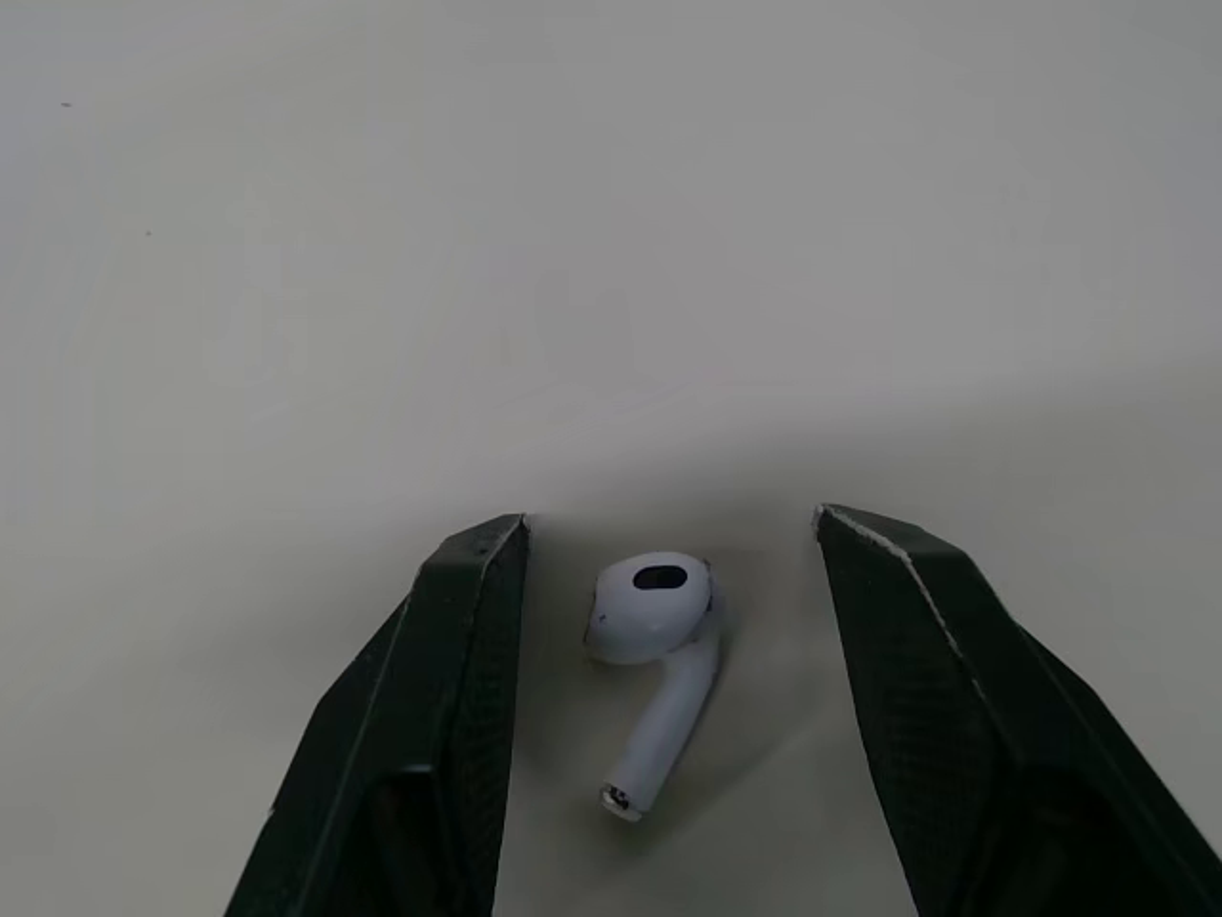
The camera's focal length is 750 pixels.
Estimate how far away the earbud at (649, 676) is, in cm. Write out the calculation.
Actual size ≈ 3.2 cm
Endpoints: (636, 821), (661, 552)
Size in the image = sqrt((661 - 636)^2 + (821 - 552)^2) = 270 px
Depth = focal length * actual size / size in the image = 750 * 3.2 / 270 = 8.9 cm
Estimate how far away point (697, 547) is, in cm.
10.3
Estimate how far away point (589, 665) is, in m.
0.098
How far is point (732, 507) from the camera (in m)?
0.105
